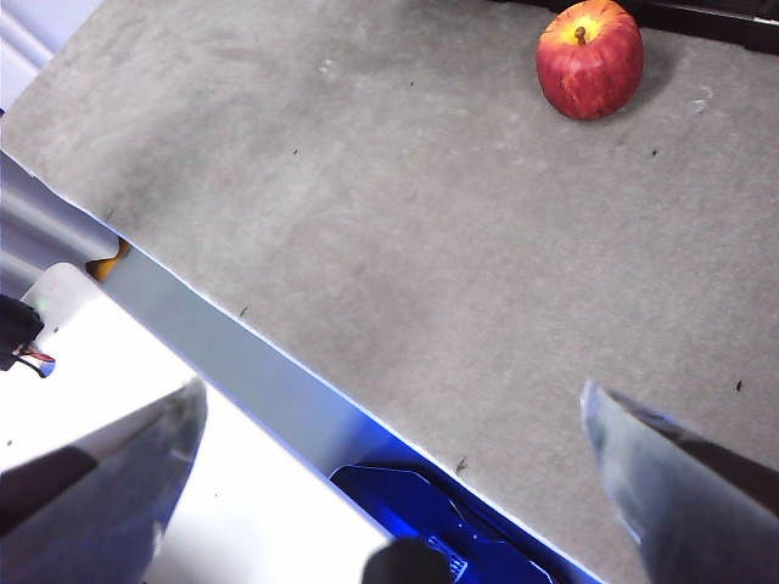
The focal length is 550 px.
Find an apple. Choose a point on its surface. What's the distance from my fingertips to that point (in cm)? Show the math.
Where the fingertips would meet: at (398, 396), depth ≈ 13.4 cm
Apple: at (590, 48), depth ≈ 35.3 cm
Ahead = object depth - fingertip depth = 35.3 - 13.4 = 21.9 cm
Right of the fingertips ≈ 12.3 cm
Down from the fingertips ≈ -18.1 cm
Straight-line distance = √(ahead² + right² + down²) = √(21.9² + 12.3² + (-18.1)²) = 31.0 cm
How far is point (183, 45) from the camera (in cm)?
64.4
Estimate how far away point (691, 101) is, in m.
0.383
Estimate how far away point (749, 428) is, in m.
0.292
